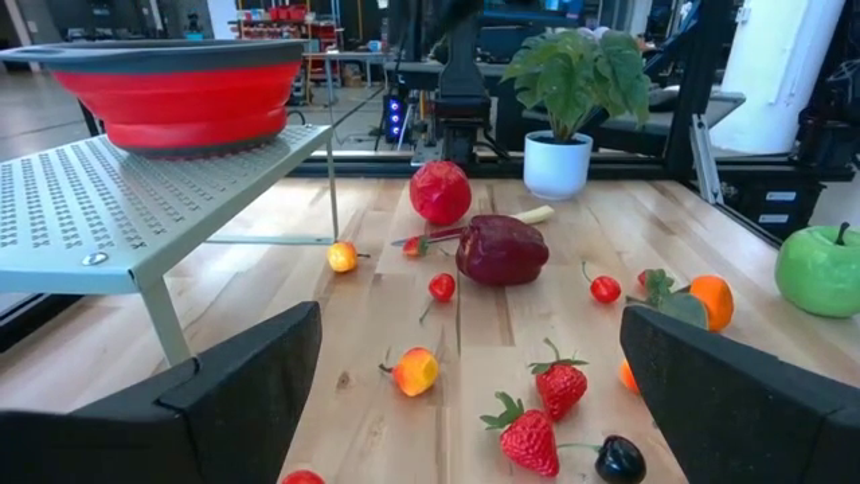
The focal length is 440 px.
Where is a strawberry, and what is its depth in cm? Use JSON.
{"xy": [527, 438], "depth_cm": 23.8}
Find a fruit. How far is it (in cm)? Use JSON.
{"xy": [820, 253], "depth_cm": 37.2}
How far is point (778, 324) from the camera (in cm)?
37.6
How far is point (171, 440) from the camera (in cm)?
5.5
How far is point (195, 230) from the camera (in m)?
0.225
